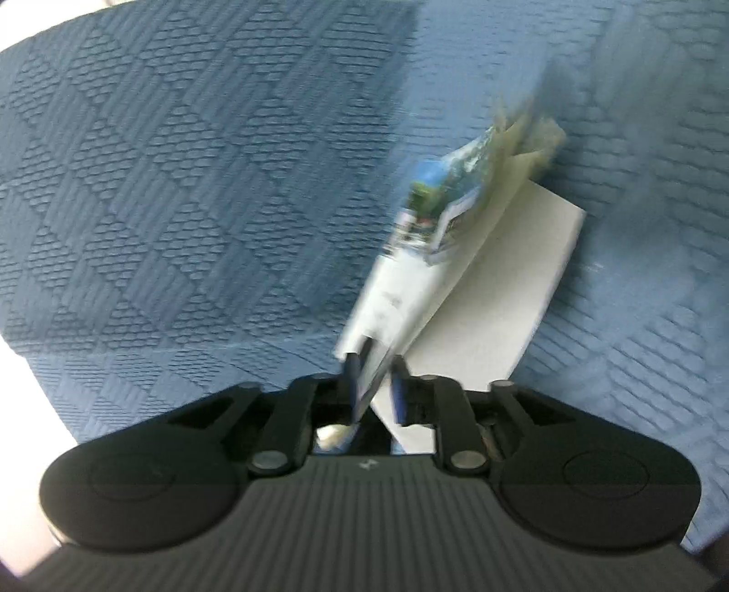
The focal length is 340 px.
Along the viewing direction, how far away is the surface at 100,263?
23.9 cm or so.

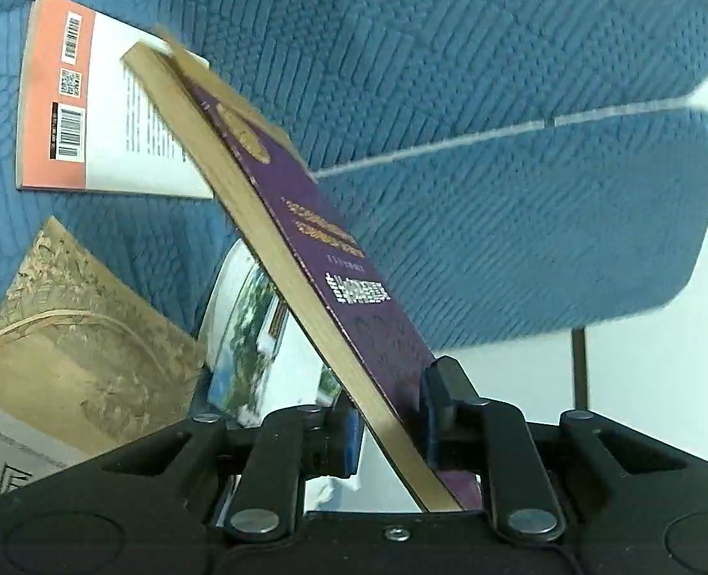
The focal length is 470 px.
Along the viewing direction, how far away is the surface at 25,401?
24.4 cm or so.

